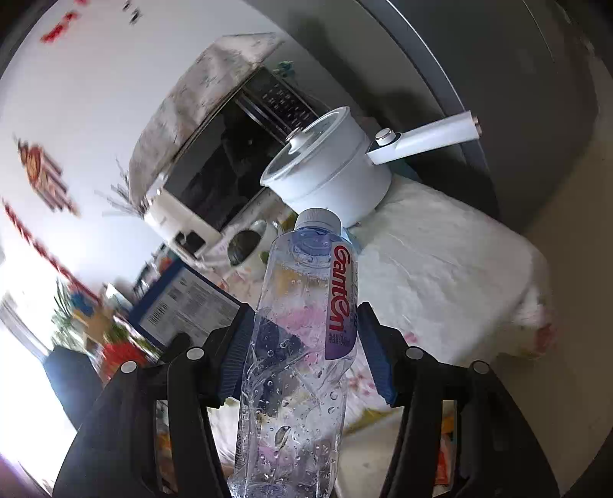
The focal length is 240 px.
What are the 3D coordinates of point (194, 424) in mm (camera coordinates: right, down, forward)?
(-30, 47, 45)

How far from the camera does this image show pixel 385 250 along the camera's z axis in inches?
14.59

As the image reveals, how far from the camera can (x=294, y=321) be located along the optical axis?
0.340ft

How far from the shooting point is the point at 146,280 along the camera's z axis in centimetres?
95.2

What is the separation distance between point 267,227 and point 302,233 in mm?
473

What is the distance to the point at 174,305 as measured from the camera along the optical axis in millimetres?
205

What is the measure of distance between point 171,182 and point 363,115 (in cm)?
72.4

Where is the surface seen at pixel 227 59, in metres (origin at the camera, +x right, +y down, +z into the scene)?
(-0.192, -0.464, 0.410)

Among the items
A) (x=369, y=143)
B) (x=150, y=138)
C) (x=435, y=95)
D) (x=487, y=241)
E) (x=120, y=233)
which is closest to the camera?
(x=487, y=241)

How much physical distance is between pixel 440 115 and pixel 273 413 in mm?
502

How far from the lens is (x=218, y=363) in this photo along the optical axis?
0.073 meters

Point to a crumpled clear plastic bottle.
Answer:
[303,325]

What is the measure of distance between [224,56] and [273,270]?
1.923 ft

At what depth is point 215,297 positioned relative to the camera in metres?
0.234

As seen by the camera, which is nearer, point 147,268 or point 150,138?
point 150,138

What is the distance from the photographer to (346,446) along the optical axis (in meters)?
0.255

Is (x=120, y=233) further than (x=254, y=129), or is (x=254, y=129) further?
(x=120, y=233)

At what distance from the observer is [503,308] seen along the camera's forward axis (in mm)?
183
